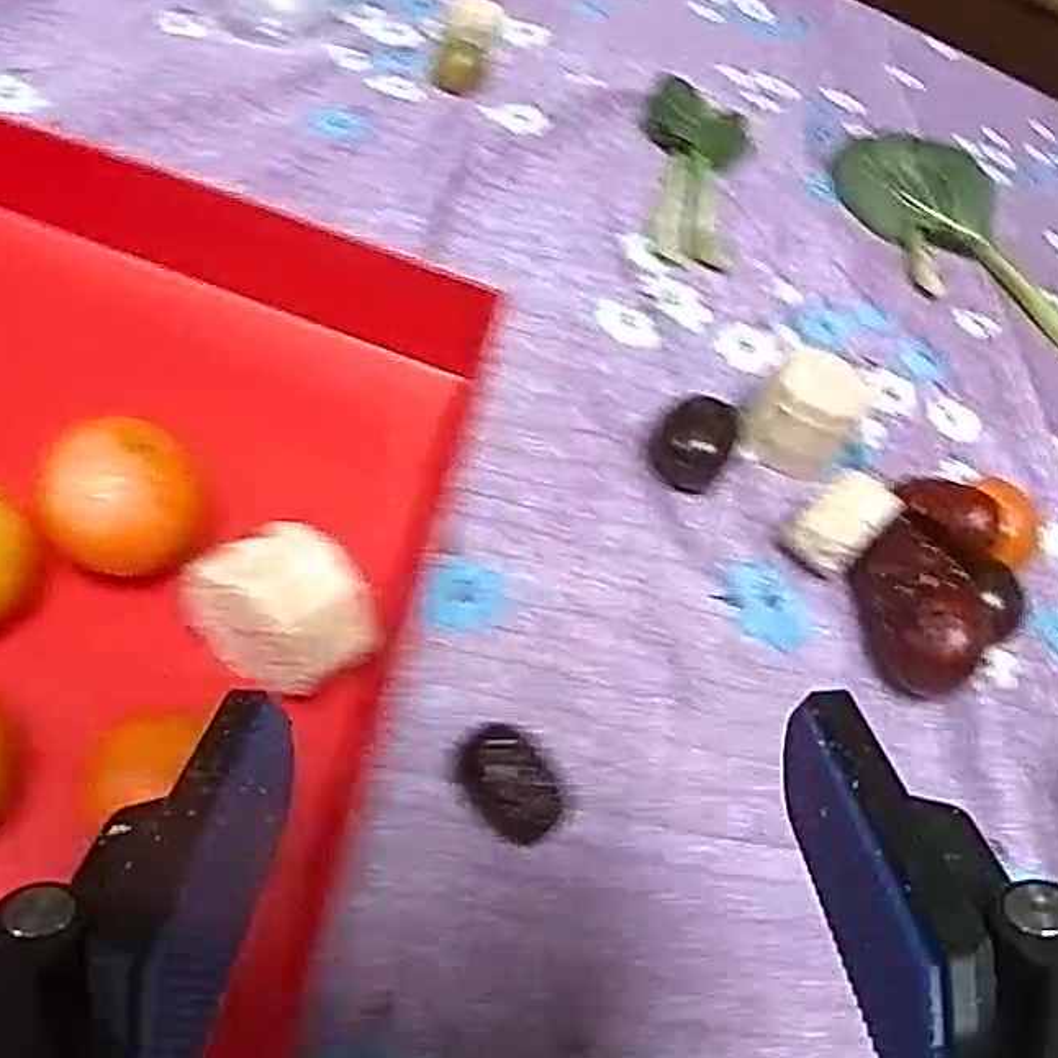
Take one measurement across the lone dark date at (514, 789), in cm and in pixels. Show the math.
Physical span: about 2.7 cm
Edges: (469, 732), (549, 834)
Span in pixels = sqrt((549 - 469)^2 + (834 - 732)^2) = 130 px
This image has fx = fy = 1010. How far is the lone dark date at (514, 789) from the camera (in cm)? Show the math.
Depth = focal length * physical span / span in pixels = 1010 * 2.7 / 130 = 21.0 cm
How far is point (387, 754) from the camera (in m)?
0.210
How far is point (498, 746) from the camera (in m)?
0.202
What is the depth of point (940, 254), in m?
0.449
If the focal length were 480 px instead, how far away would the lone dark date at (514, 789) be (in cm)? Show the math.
Depth = focal length * physical span / span in pixels = 480 * 2.7 / 130 = 10.0 cm
